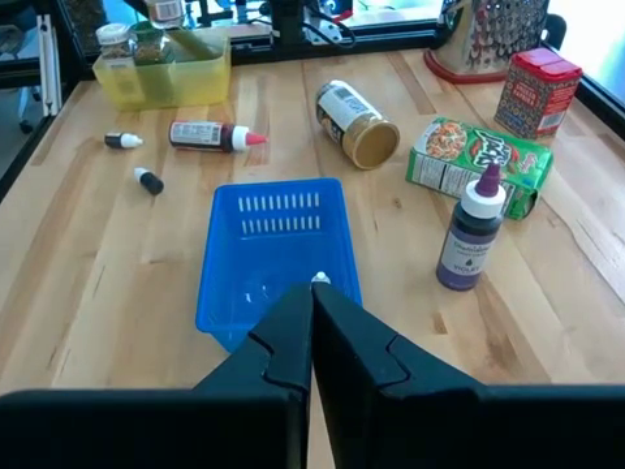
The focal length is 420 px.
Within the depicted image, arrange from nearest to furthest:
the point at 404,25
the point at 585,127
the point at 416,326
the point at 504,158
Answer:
the point at 416,326, the point at 504,158, the point at 585,127, the point at 404,25

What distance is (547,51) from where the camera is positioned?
493 mm

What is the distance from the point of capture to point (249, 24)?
0.774 meters

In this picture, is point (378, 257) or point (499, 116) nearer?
point (378, 257)

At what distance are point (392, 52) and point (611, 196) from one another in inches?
15.93

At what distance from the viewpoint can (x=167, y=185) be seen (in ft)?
1.555

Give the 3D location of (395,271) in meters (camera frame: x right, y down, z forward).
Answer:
(0.072, 0.033, 0.382)

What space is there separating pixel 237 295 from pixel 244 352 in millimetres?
304

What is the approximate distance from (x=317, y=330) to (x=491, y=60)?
63.7 centimetres

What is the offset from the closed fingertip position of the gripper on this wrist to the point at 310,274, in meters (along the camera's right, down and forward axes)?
(-0.004, 0.018, 0.270)

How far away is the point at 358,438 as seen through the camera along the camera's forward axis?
6.8 cm

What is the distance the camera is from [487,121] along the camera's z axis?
0.547 metres

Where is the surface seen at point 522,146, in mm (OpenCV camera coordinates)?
(208, -88, 437)

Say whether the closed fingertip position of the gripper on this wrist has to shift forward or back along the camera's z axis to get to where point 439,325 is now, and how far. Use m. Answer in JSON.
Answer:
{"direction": "forward", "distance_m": 0.233}

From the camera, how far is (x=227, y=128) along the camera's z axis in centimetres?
49.8

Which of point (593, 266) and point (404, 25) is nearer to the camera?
point (593, 266)

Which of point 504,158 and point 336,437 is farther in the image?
point 504,158

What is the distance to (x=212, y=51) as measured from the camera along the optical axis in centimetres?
62.6

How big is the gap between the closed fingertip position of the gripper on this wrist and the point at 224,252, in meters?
0.267

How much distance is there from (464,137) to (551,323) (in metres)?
0.202

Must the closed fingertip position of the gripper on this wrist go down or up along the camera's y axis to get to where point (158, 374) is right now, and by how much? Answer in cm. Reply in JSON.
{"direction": "down", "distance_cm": 8.9}

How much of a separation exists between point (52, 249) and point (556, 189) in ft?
1.700

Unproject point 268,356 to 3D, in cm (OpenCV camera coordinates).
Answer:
(-0.7, 1.9, 6.7)

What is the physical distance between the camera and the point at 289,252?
1.308 feet

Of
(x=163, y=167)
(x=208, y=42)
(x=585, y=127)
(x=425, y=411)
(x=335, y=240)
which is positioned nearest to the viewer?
(x=425, y=411)

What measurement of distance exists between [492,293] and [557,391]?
0.352 meters

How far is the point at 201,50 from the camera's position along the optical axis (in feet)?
2.059
